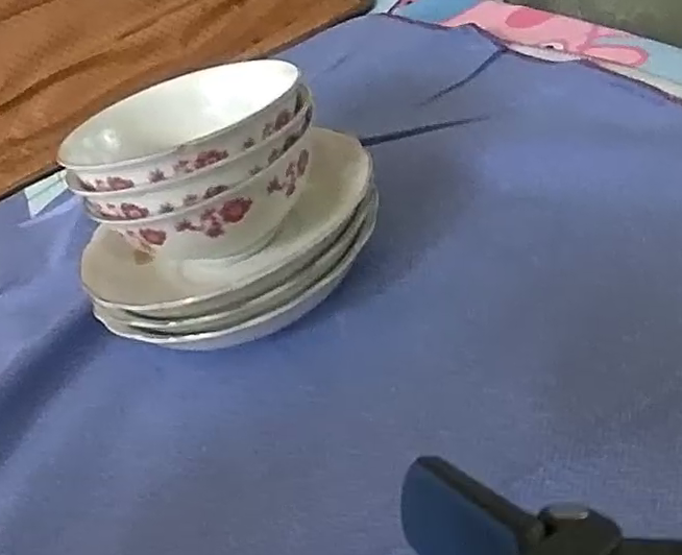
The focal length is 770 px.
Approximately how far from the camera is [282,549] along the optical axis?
0.660ft

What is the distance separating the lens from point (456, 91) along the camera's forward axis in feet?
1.270

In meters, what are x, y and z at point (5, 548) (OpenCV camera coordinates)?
(-0.105, 0.089, 0.224)

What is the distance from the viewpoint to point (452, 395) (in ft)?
0.754

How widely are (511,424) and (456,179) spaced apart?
0.436ft

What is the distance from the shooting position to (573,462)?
0.647ft

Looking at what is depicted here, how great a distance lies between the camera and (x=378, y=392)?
0.240 m

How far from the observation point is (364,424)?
0.231 m

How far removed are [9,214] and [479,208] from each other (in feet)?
1.065

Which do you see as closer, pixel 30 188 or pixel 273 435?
pixel 273 435

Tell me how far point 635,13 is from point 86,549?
0.557m

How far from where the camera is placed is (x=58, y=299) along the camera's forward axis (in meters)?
0.336

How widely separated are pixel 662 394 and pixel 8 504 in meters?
0.211

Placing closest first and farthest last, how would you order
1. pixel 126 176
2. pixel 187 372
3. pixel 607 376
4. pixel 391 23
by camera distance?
pixel 607 376 < pixel 126 176 < pixel 187 372 < pixel 391 23

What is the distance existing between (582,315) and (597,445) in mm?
51

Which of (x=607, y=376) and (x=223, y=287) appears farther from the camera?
(x=223, y=287)

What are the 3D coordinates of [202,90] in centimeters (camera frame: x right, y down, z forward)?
(-5.4, -7.5, 30.1)

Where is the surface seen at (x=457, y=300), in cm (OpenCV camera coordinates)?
(4.0, 0.8, 26.2)

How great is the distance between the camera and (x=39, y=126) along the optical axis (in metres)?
0.574

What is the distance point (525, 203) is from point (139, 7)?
0.426 m

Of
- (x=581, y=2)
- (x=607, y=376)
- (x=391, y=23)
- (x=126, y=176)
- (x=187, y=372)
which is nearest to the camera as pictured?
(x=607, y=376)

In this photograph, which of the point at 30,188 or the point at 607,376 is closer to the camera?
the point at 607,376

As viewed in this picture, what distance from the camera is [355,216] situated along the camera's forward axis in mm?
267
